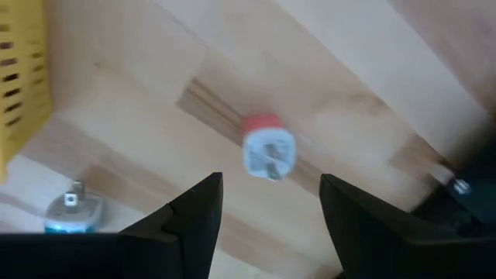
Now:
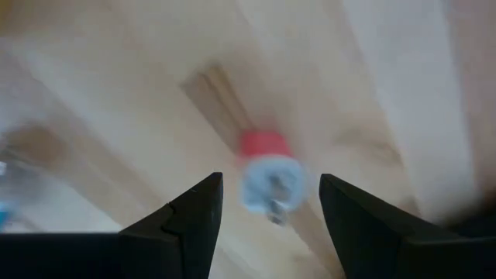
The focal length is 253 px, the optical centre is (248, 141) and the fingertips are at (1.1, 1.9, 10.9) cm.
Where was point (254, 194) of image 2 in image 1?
[255, 160]
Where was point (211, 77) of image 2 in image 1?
[194, 89]
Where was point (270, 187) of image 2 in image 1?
[267, 153]
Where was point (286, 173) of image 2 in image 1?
[279, 141]
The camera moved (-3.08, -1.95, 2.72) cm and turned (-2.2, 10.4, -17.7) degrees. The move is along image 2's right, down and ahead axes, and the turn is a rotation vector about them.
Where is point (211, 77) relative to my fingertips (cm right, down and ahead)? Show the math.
Match in image 1: (194, 89)
Lens distortion: small
Corrected for the turn = (194, 89) rotated by (2.2, -10.4, 17.7) degrees = (165, 54)
Parallax in x = 165 − 211 = -46 px
Pixels from centre = 165 − 248 = -83 px
Depth = (focal length × move right − pixels from centre × move ahead) ÷ parallax = (253 × (-3.08) − (-83) × 2.72) ÷ (-46) = (-779.24 − (-225.76)) ÷ (-46) = -553.48 ÷ (-46) = 12.0 cm
Right of the camera = (x − centre x) × depth ÷ focal length = (211 − 248) × 12.0 ÷ 253 = -1.8 cm
Down from the camera = (y − centre y) × depth ÷ focal length = (77 − 141) × 12.0 ÷ 253 = -3.0 cm
Offset = (right, down, depth) − fingertips = (-1.8, -3.0, 12.0) − (1.1, 1.9, 10.9) = (-2.9, -4.9, 1.1) cm
If I closed now, would that point be between the fingertips? no
